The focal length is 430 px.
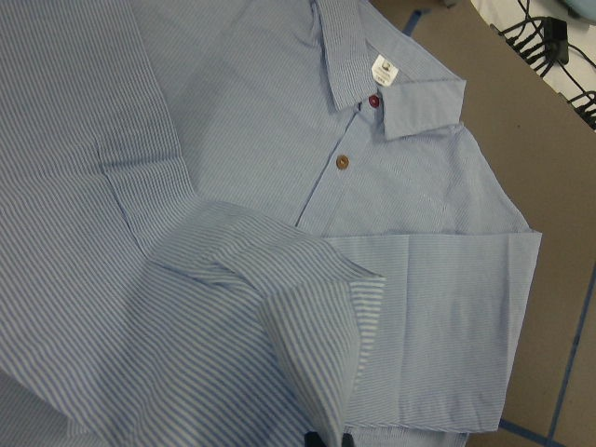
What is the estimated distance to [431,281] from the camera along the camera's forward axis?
0.43m

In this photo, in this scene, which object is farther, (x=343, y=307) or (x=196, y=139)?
(x=196, y=139)

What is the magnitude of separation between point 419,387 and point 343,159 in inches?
9.05

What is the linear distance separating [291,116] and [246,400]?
0.25 metres

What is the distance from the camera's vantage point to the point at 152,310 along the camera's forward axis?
9.22 inches

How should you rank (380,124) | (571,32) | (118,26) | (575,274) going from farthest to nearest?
(571,32) → (575,274) → (380,124) → (118,26)

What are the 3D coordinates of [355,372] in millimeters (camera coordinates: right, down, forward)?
(23, 60, 177)

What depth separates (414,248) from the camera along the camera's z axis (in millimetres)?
419

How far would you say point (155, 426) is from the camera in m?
0.18

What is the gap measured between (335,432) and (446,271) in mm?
315

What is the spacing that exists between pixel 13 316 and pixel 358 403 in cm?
27.9

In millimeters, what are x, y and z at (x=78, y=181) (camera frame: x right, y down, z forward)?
(-140, -29, 277)

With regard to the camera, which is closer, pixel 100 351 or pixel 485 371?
pixel 100 351

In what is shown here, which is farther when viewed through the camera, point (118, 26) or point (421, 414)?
point (421, 414)

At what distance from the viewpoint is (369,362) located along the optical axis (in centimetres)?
39.2

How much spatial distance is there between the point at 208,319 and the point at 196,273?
1.43 inches

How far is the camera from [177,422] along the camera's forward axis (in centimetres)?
18.3

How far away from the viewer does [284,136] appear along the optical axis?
36.6cm

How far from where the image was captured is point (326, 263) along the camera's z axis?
0.24 m

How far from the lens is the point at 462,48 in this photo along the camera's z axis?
465 mm

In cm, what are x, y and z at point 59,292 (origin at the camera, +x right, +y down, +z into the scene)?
(-13.0, 3.6, 23.4)

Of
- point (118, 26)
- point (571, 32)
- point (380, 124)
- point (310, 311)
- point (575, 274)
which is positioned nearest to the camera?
point (310, 311)

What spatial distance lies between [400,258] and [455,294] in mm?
80
